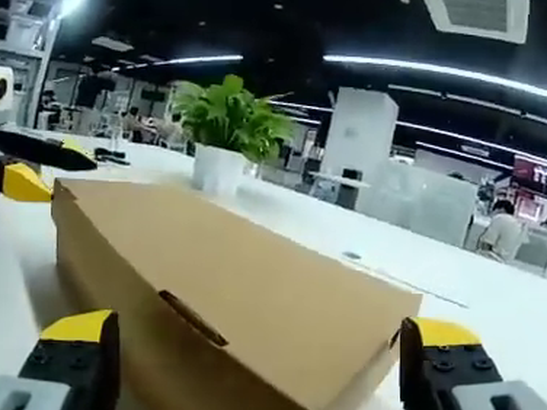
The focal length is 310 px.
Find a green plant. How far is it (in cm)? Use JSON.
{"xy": [223, 118], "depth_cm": 77.7}
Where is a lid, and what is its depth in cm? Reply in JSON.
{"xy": [294, 314], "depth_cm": 12.9}
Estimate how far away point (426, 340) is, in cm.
7.5
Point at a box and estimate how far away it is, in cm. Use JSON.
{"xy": [259, 343], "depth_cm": 10.1}
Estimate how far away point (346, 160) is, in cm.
523.7
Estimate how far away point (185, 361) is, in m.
0.109
